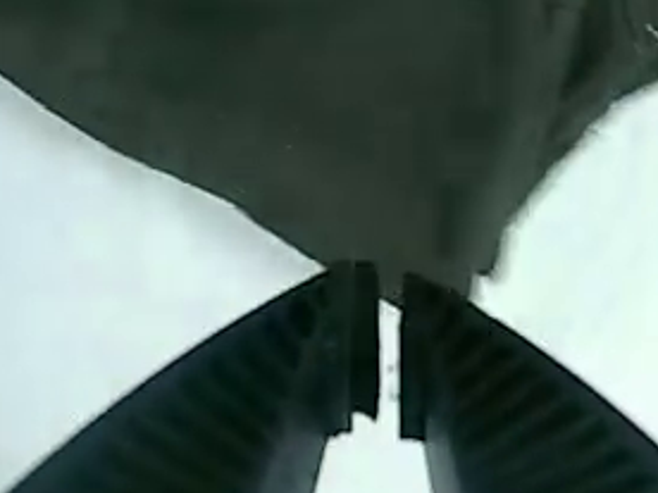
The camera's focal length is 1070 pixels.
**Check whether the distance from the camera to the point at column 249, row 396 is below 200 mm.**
yes

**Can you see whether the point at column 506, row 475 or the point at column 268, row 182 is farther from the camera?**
the point at column 268, row 182

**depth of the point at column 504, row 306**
240 mm

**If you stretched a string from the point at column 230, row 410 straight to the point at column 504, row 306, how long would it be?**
140 mm

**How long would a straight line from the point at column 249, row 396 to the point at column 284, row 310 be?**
18 mm

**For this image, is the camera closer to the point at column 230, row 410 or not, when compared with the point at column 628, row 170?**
yes

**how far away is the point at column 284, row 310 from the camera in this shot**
127 mm

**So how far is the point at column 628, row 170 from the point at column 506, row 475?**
148 mm

